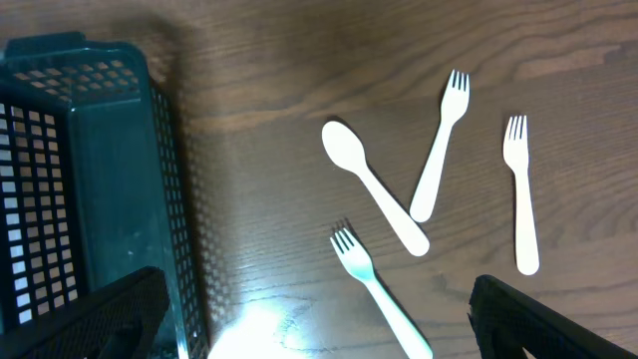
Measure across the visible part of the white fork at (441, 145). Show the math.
True size ~ 15.8 cm
Opposite edges: (419, 222), (463, 74)
Size in the image = sqrt((463 - 419)**2 + (222 - 74)**2) = 154 px
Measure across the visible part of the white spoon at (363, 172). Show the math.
True size ~ 15.8 cm
Opposite edges: (325, 125), (426, 250)
Size in the image = sqrt((426 - 325)**2 + (250 - 125)**2) = 161 px
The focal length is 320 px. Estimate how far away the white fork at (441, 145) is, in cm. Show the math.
Distance = focal length * true size / size in the image = 320 * 15.8 / 154 = 32.8 cm
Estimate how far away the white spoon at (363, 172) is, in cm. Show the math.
Distance = focal length * true size / size in the image = 320 * 15.8 / 161 = 31.4 cm
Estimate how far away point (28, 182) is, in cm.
26.0
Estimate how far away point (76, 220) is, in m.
0.302
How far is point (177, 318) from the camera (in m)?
0.232
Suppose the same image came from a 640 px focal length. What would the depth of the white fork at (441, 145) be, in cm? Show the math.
Distance = focal length * true size / size in the image = 640 * 15.8 / 154 = 65.7 cm
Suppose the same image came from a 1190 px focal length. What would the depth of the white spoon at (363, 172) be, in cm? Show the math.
Distance = focal length * true size / size in the image = 1190 * 15.8 / 161 = 116.8 cm
